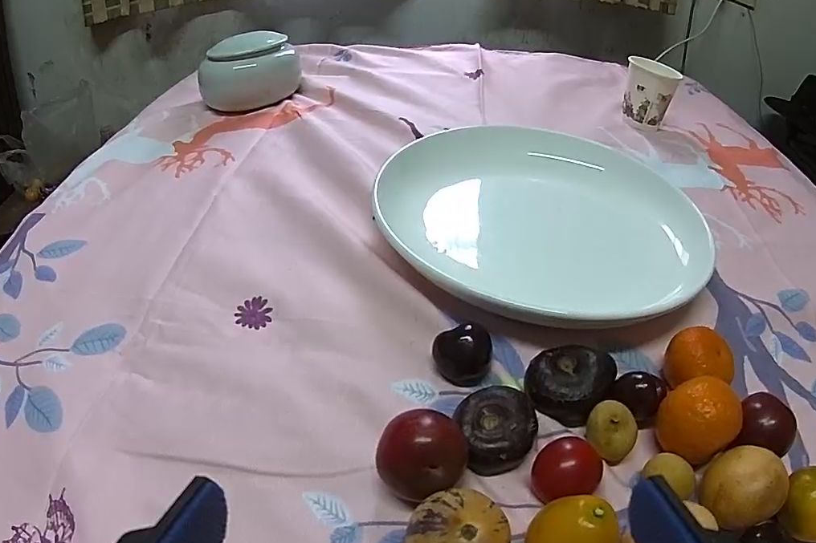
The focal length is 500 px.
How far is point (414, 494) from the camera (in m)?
0.20
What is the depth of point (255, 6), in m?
1.01
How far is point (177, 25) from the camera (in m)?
1.01
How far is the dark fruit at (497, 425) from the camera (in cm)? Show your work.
Real size: about 4.1 cm
Edges: (485, 388), (512, 468)
Size in pixels = sqrt((512 - 485)^2 + (468 - 388)^2) = 84 px
Depth = focal length * real size / size in pixels = 500 * 4.1 / 84 = 24.4 cm
